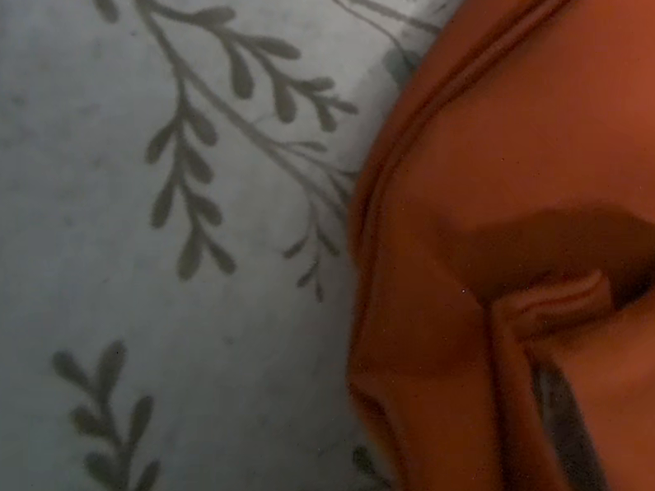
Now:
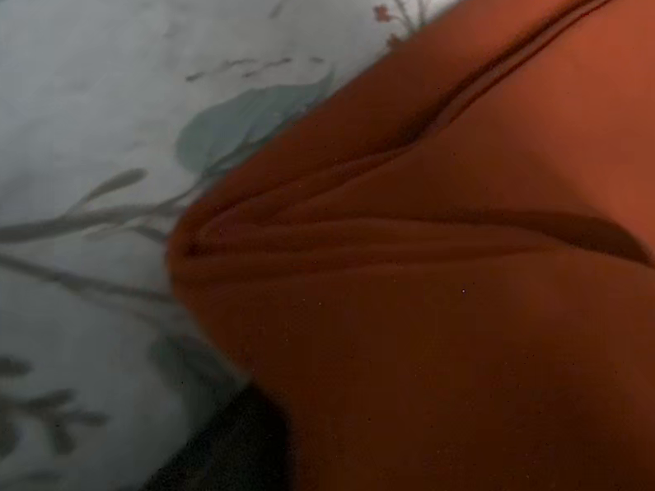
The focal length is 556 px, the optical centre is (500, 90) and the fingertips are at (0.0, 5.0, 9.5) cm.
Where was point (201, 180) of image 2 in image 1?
out of view
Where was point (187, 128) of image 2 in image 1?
out of view
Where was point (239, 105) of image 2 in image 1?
out of view
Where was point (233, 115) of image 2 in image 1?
out of view
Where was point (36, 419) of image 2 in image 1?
[307, 98]
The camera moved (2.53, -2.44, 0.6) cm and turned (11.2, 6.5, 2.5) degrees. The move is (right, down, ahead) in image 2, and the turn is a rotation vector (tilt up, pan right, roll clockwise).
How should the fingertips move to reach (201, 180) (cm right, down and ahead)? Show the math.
Same point in image 1: out of view, so can't triangulate
Depth by eye ~ 9.8 cm
Right of the camera = (x - centre x) * depth / focal length = (201 - 500) * 9.8 / 556 = -5.3 cm
Down from the camera = (y - centre y) * depth / focal length = (180 - 90) * 9.8 / 556 = 1.6 cm
From the fingertips = (right, down, depth) - fingertips = (-5.3, 1.6, 9.8) - (0.0, 5.0, 9.5) = (-5.3, -3.4, 0.3) cm
Between the fingers? no
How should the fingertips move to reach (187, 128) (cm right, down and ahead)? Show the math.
Same point in image 1: out of view, so can't triangulate
Depth by eye ~ 9.7 cm
Right of the camera = (x - centre x) * depth / focal length = (187 - 500) * 9.7 / 556 = -5.5 cm
Down from the camera = (y - centre y) * depth / focal length = (128 - 90) * 9.7 / 556 = 0.7 cm
From the fingertips = (right, down, depth) - fingertips = (-5.5, 0.7, 9.7) - (0.0, 5.0, 9.5) = (-5.5, -4.3, 0.2) cm
Between the fingers? no
